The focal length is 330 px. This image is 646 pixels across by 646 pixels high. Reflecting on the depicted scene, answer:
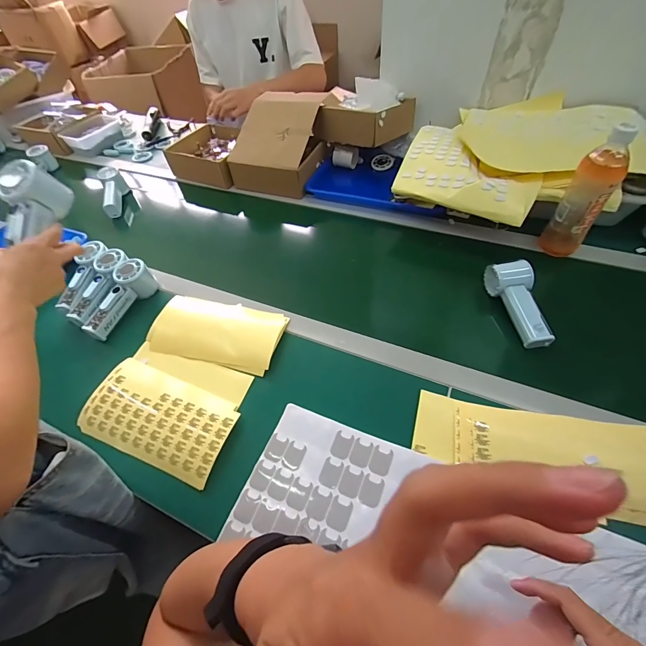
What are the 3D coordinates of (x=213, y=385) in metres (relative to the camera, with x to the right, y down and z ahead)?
(-0.171, 0.097, 0.519)

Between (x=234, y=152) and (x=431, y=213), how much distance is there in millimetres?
486

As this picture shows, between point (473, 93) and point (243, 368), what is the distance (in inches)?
31.87

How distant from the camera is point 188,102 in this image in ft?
4.930

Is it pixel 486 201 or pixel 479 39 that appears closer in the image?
pixel 486 201

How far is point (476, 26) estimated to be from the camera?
27.41 inches

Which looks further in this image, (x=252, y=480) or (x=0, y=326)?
(x=252, y=480)

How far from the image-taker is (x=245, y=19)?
1.000 m

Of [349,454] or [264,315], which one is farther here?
[264,315]

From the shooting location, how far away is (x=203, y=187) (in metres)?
0.896

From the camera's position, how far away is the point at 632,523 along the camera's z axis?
372mm

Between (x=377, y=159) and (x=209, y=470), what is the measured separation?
0.799m

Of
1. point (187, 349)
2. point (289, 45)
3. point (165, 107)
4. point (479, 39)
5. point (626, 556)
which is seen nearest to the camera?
point (626, 556)

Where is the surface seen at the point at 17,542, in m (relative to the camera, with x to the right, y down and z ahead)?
(-0.297, 0.214, 0.329)

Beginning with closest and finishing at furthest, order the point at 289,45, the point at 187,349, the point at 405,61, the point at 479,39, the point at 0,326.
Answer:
the point at 0,326, the point at 187,349, the point at 479,39, the point at 405,61, the point at 289,45

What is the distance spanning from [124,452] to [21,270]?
26.4 cm

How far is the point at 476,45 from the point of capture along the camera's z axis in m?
0.711

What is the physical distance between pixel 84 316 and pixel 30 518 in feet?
1.144

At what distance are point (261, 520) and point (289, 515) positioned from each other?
0.034 m

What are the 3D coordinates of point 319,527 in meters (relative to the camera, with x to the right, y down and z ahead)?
(-0.004, 0.237, 0.389)

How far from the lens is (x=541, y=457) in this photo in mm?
415

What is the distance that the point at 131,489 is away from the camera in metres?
0.442

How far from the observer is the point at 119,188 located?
829mm
